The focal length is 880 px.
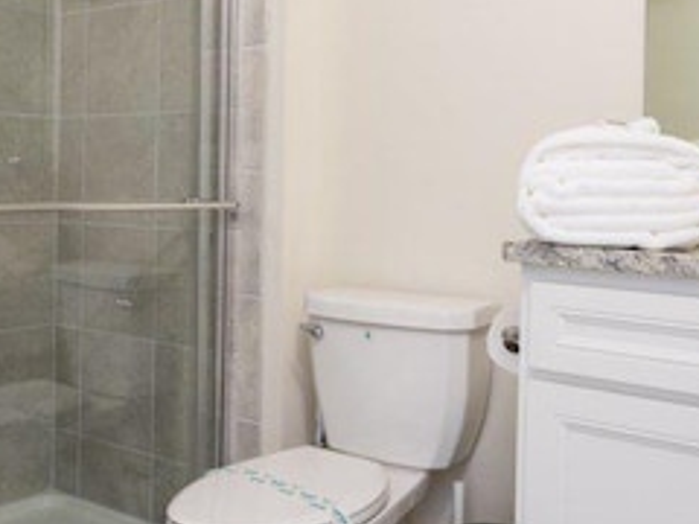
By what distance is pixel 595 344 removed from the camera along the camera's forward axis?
1.33 m

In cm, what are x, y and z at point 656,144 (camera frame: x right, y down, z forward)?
(47, -18, 136)

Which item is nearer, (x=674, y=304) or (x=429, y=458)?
(x=674, y=304)

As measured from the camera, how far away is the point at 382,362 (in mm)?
1900

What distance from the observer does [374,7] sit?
2084 millimetres

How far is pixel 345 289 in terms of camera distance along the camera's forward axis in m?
2.10

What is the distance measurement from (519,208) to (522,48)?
1.94ft

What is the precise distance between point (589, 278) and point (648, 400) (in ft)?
0.62

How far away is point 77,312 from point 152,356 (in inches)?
9.0

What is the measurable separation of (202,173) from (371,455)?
792 millimetres

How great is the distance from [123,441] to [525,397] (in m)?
1.18

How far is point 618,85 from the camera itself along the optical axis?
1.76 m

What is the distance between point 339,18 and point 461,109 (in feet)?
1.37

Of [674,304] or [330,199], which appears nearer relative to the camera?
[674,304]

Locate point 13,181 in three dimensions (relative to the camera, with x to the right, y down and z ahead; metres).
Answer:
(-0.72, -0.17, 1.85)

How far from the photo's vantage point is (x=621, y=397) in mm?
1310

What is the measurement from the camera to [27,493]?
2.02m

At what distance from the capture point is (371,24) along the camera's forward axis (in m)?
2.09

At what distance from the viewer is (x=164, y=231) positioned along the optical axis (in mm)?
2171

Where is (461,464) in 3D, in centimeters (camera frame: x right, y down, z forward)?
(25, 44, 200)

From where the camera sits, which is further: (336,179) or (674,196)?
(336,179)
